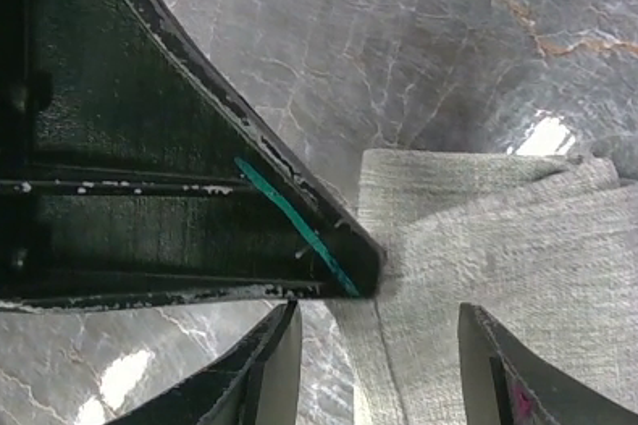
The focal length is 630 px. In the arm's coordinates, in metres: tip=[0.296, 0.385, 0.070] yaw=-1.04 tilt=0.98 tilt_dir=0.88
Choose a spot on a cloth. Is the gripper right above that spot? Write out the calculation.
Cloth: pixel (532, 239)
Where the gripper would land: (435, 310)
Offset right in the picture: about 0.026 m
Offset up in the picture: about 0.019 m
Picture right, in the arm's axes = (cos(yaw), sin(yaw)) = (cos(-1.04), sin(-1.04)) = (0.506, -0.862)
Picture up, in the arm's axes = (-sin(yaw), cos(yaw)) = (0.862, 0.506)
Move = offset right * picture right + offset up * picture up = 0.026 * (0.506, -0.862) + 0.019 * (0.862, 0.506) = (0.030, -0.013) m
New position = tip + move = (0.296, 0.385) + (0.030, -0.013) = (0.326, 0.372) m
Distance to move = sqrt(0.030^2 + (-0.013)^2) = 0.033 m
Lined up (within 0.02 m)? 0.033 >= 0.02, so no
